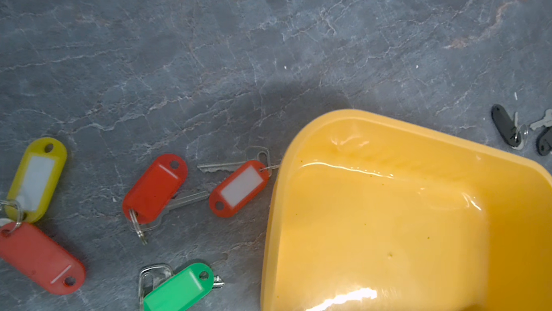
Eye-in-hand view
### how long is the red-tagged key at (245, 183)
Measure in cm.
4.9 centimeters.

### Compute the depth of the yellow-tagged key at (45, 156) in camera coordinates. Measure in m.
0.158 meters.

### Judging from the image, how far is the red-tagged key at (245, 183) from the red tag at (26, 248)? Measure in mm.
128 millimeters.

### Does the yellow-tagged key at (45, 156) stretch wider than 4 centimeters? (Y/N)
N.

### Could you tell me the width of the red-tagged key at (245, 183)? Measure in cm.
2.2 centimeters.

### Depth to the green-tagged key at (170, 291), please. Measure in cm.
17.6 centimeters.

